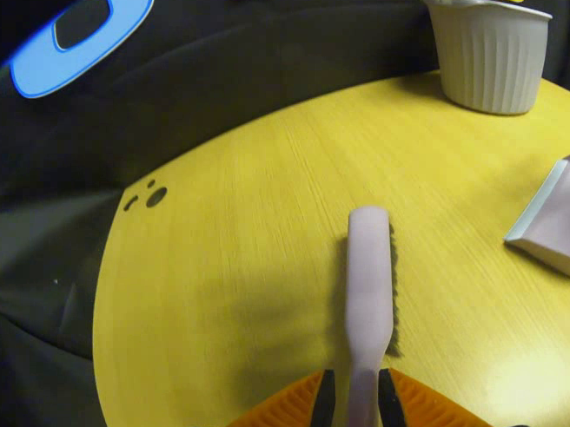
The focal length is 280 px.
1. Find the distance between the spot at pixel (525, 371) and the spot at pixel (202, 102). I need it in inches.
23.6 inches.
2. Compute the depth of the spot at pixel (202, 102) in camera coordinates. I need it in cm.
45.4 centimeters.
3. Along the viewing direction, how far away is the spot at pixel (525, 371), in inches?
4.8 inches.
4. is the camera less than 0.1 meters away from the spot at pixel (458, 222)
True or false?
False.
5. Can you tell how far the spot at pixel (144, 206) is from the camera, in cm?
47.7 centimeters.
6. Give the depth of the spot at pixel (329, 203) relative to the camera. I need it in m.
0.311 meters.
